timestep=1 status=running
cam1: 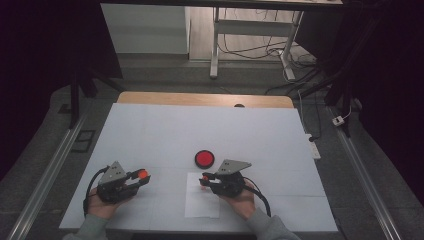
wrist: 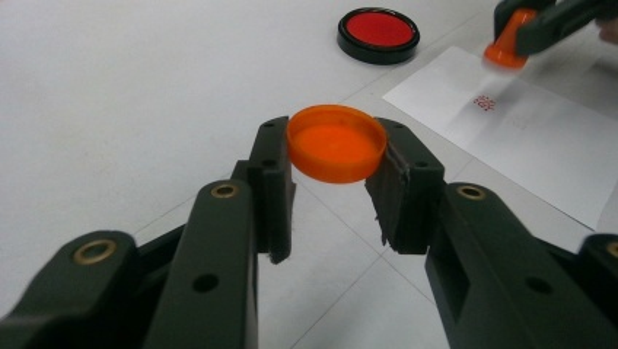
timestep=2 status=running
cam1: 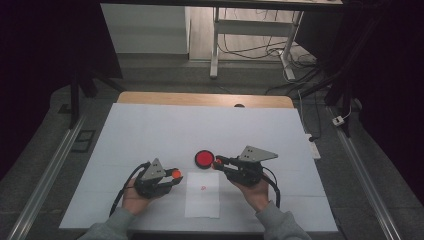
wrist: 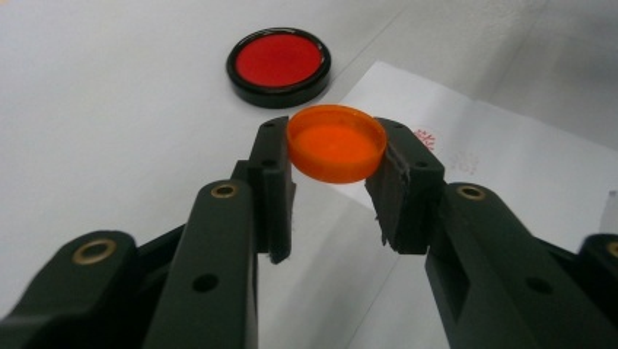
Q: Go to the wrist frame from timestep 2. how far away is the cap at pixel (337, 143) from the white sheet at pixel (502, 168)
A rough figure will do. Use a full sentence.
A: The distance from the white sheet at pixel (502, 168) to the cap at pixel (337, 143) is 14 centimeters.
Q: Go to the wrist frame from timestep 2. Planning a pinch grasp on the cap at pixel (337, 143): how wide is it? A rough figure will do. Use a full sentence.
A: The real width of the cap at pixel (337, 143) is roughly 2 centimeters.
